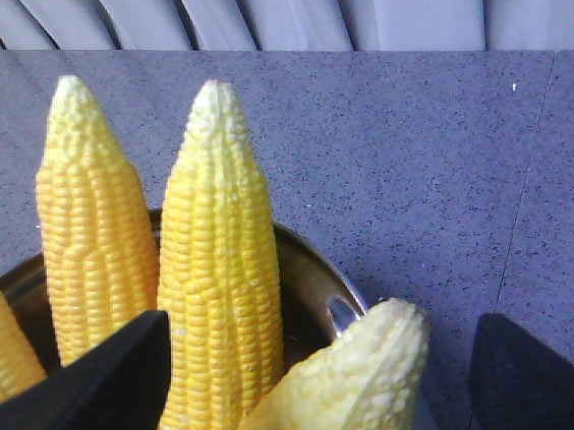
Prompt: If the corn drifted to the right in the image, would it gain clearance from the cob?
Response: no

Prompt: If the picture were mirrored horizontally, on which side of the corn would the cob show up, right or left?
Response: left

